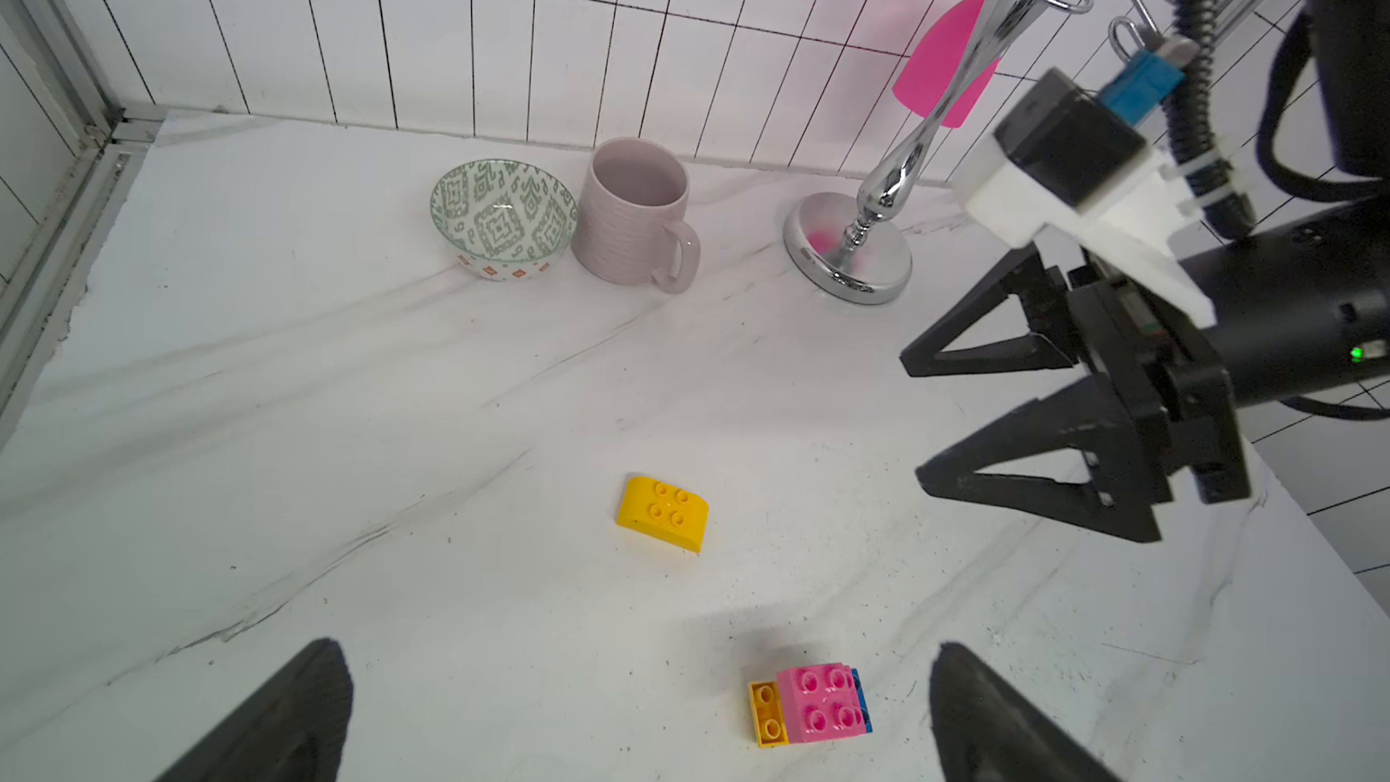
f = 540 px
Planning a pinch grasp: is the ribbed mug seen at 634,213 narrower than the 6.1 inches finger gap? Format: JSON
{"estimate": true}
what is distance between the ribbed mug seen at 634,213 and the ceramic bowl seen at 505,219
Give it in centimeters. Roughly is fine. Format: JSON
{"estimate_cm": 13}
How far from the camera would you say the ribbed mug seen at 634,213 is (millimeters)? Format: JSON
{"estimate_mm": 443}
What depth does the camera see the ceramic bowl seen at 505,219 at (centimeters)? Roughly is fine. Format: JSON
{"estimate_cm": 49}
